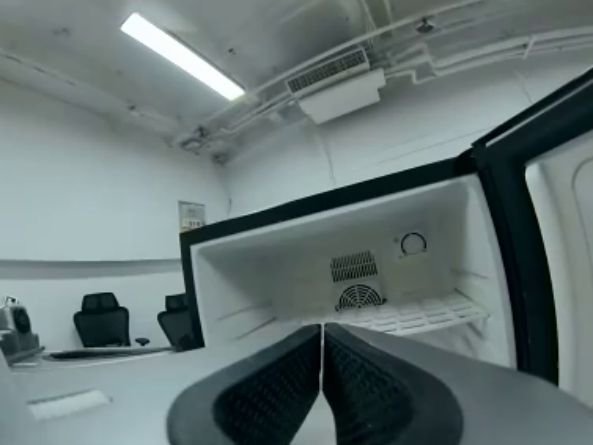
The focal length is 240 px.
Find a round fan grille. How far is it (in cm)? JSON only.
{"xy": [356, 296], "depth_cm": 43.7}
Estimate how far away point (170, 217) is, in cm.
280.6
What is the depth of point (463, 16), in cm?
200.6
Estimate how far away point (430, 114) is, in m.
2.637
